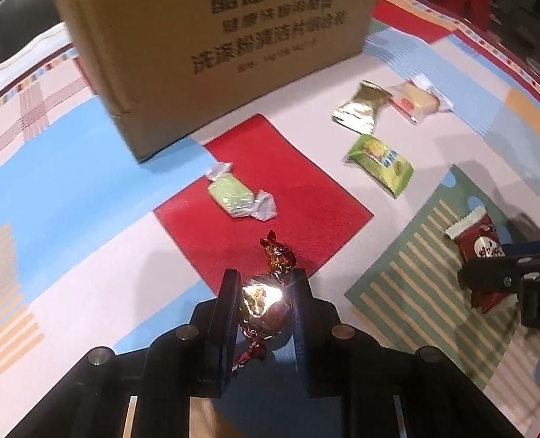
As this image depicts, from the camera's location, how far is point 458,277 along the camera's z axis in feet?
0.478

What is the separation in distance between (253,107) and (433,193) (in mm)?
140

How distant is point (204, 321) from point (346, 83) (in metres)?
0.214

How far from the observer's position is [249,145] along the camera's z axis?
0.184m

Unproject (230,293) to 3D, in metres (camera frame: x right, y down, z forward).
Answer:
(-0.014, 0.027, 0.102)

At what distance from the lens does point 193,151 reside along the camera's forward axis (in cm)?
18.1

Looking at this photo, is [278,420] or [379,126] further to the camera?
[379,126]

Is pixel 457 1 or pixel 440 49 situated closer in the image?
pixel 440 49

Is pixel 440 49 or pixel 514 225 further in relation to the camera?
pixel 440 49

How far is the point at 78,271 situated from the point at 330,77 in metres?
0.236

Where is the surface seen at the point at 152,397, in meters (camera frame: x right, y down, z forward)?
(-0.026, 0.041, 0.054)

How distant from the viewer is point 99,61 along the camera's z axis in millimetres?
105

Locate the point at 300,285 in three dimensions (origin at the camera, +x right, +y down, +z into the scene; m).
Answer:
(0.011, 0.025, 0.106)

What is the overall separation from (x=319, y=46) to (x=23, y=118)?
29.9 cm

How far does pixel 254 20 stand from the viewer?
0.470ft

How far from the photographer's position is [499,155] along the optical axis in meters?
0.192

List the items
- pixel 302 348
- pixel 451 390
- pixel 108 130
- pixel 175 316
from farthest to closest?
pixel 108 130 → pixel 175 316 → pixel 302 348 → pixel 451 390

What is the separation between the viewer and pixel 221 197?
15.7 centimetres

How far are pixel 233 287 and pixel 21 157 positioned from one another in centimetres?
23.2

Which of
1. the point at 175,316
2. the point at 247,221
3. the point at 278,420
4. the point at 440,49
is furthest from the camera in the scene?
the point at 440,49

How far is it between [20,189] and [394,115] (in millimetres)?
304

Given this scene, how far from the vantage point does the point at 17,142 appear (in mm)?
194

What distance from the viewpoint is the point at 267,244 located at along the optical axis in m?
0.139
